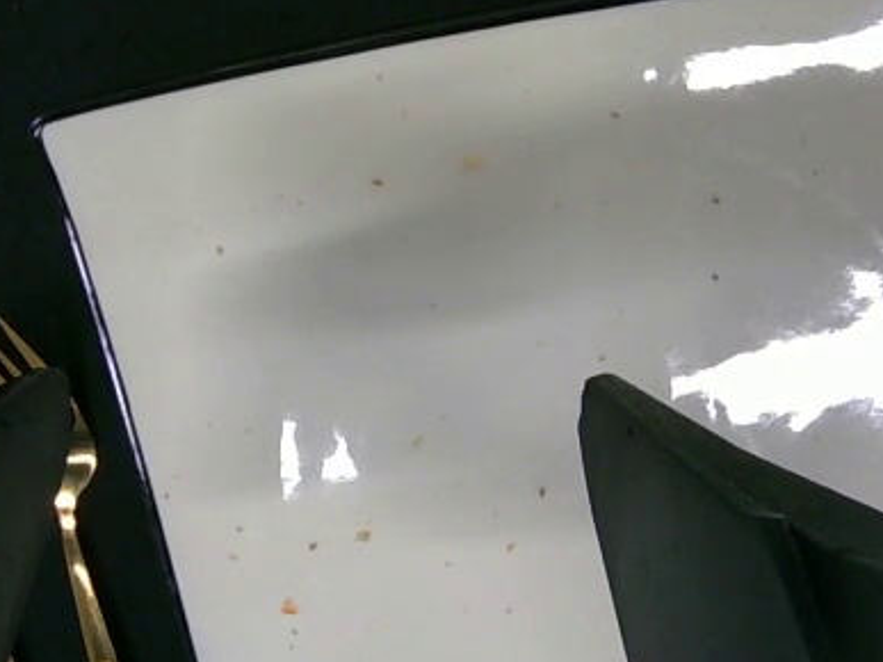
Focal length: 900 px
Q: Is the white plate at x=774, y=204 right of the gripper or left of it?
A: It's right for the white plate at x=774, y=204.
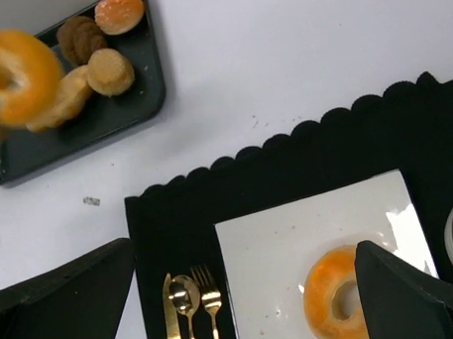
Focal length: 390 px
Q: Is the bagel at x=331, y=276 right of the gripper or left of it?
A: It's right for the bagel at x=331, y=276.
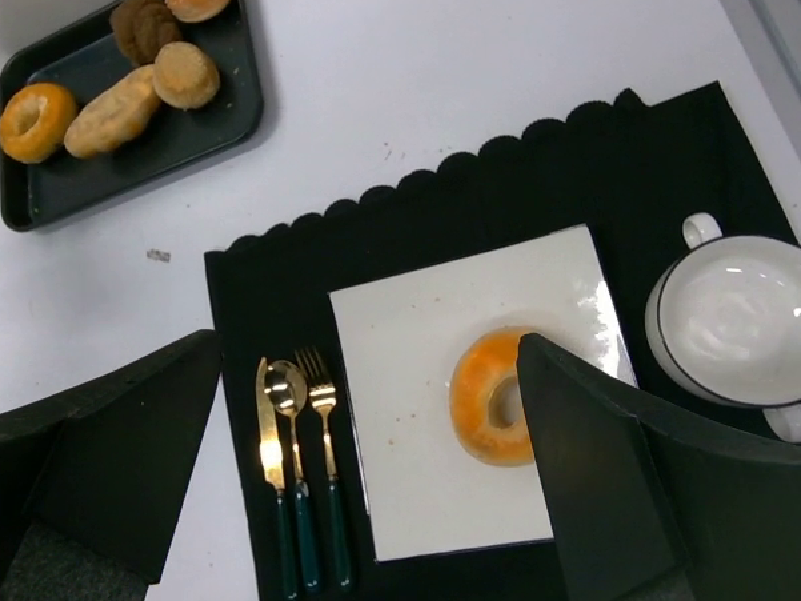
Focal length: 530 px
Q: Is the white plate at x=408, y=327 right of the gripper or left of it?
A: It's right for the white plate at x=408, y=327.
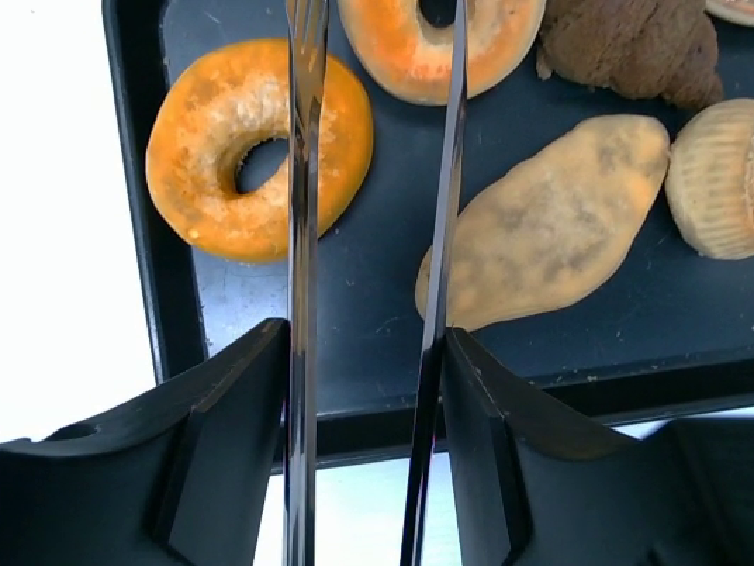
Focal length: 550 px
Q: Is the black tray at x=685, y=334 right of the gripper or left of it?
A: It's right for the black tray at x=685, y=334.
